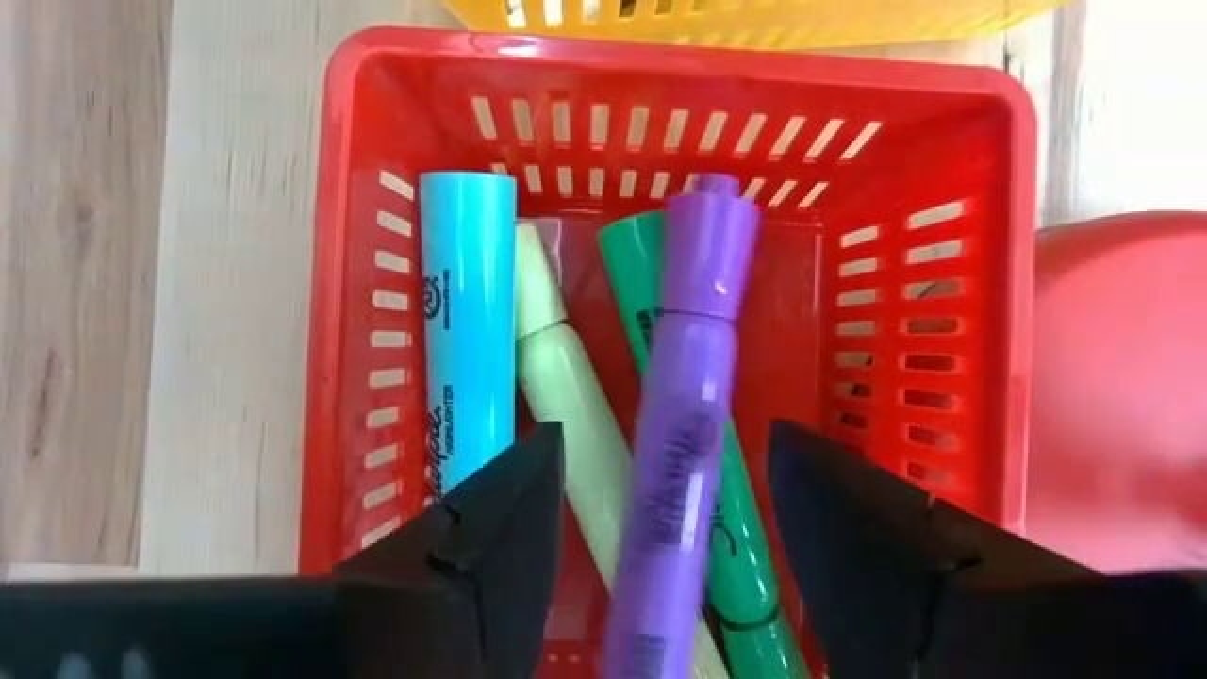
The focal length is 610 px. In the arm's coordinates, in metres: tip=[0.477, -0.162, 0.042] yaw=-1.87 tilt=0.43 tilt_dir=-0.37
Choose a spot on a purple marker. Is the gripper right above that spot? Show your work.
Purple marker: pixel (679, 434)
Where the gripper would land: (669, 436)
Offset right in the image ≈ 0.002 m
Offset up in the image ≈ 0.001 m
Image right, in the arm's axes = (cos(yaw), sin(yaw)) = (cos(-1.87), sin(-1.87)) = (-0.295, -0.956)
Image up, in the arm's axes = (-sin(yaw), cos(yaw)) = (0.956, -0.295)
Move = offset right × image right + offset up × image up = 0.002 × (-0.295, -0.956) + 0.001 × (0.956, -0.295) = (0.000, -0.002) m
New position = tip + move = (0.477, -0.162) + (0.000, -0.002) = (0.477, -0.164) m
Length of the move = √(0.000² + (-0.002)²) = 0.002 m
Lined up (within 0.02 m)? 0.002 < 0.02, so yes
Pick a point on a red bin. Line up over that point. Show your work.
Red bin: pixel (387, 304)
Where the gripper would land: (669, 436)
Offset right in the image ≈ -0.052 m
Offset up in the image ≈ 0.025 m
Image right, in the arm's axes = (cos(yaw), sin(yaw)) = (cos(-1.87), sin(-1.87)) = (-0.295, -0.956)
Image up, in the arm's axes = (-sin(yaw), cos(yaw)) = (0.956, -0.295)
Move = offset right × image right + offset up × image up = -0.052 × (-0.295, -0.956) + 0.025 × (0.956, -0.295) = (0.039, 0.042) m
New position = tip + move = (0.477, -0.162) + (0.039, 0.042) = (0.516, -0.120) m
Length of the move = √(0.039² + 0.042²) = 0.057 m
Lined up already (within 0.02 m)? 0.057 ≥ 0.02, so no
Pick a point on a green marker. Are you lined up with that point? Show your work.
Green marker: pixel (727, 529)
Where the gripper would land: (669, 436)
Offset right in the image ≈ 0.015 m
Offset up in the image ≈ -0.022 m
Image right, in the arm's axes = (cos(yaw), sin(yaw)) = (cos(-1.87), sin(-1.87)) = (-0.295, -0.956)
Image up, in the arm's axes = (-sin(yaw), cos(yaw)) = (0.956, -0.295)
Move = offset right × image right + offset up × image up = 0.015 × (-0.295, -0.956) + (-0.022) × (0.956, -0.295) = (-0.025, -0.008) m
New position = tip + move = (0.477, -0.162) + (-0.025, -0.008) = (0.452, -0.170) m
Length of the move = √((-0.025)² + (-0.008)²) = 0.026 m
Lined up (within 0.02 m)? 0.026 ≥ 0.02, so no
